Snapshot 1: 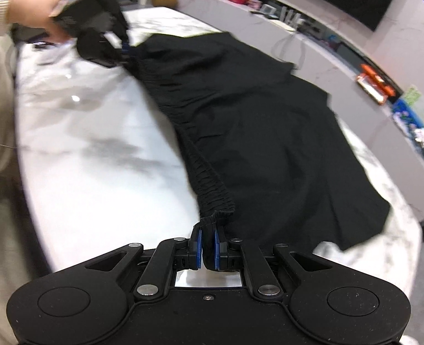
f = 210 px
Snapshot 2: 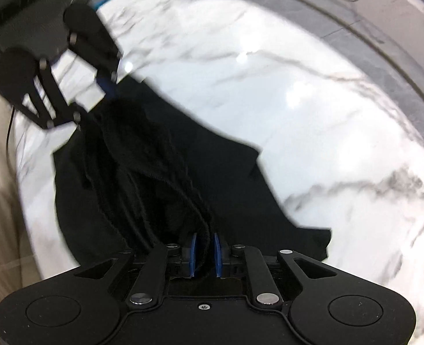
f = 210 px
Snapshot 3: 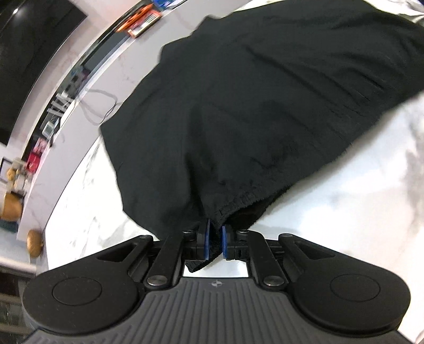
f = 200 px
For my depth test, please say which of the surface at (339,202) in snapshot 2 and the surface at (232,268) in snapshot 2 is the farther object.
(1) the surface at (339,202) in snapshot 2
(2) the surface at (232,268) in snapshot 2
1
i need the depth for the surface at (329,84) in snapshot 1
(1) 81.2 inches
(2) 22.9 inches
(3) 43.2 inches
3
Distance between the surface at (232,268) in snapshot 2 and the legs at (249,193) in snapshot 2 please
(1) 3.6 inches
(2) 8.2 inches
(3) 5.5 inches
1
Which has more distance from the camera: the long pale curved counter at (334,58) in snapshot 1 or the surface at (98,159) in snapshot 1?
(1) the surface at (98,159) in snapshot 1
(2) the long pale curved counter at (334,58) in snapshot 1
2
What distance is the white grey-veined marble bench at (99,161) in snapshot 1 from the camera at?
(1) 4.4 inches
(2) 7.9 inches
2
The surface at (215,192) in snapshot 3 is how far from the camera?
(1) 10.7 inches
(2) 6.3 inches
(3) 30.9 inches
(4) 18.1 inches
2
